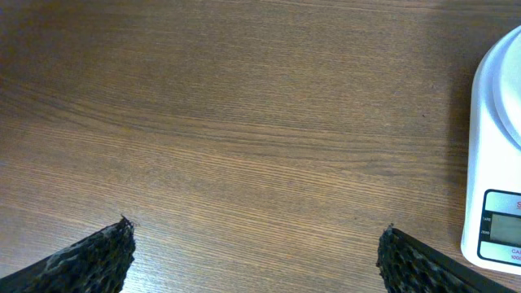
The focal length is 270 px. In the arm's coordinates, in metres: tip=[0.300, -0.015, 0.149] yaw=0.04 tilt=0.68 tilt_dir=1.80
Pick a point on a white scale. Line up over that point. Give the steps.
White scale: pixel (491, 240)
Where the gripper would land: (285, 217)
Offset right in the image ≈ 0.163 m
Offset up in the image ≈ -0.014 m
Image right, in the arm's axes = (cos(yaw), sin(yaw)) = (cos(0.04), sin(0.04)) = (0.999, 0.040)
Image up, in the arm's axes = (-sin(yaw), cos(yaw)) = (-0.040, 0.999)
Move = offset right × image right + offset up × image up = 0.163 × (0.999, 0.040) + (-0.014) × (-0.040, 0.999) = (0.163, -0.007) m
Target = tip + move = (0.300, -0.015) + (0.163, -0.007) = (0.463, -0.022) m
Distance to move = √(0.163² + (-0.007)²) = 0.163 m
Lined up to begin with (within 0.02 m)? 0.163 ≥ 0.02, so no
